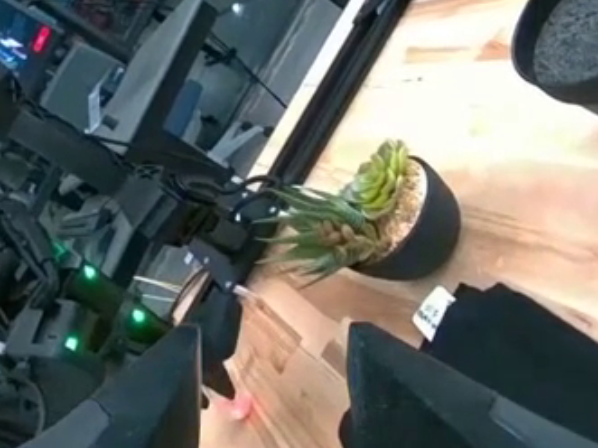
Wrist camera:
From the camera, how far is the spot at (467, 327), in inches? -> 16 inches
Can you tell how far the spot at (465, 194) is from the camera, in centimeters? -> 50 centimeters
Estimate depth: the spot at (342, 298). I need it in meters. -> 0.56 meters
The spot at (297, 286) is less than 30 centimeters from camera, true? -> no
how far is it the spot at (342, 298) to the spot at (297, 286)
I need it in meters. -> 0.09 meters
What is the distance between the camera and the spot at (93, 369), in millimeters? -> 427 millimeters
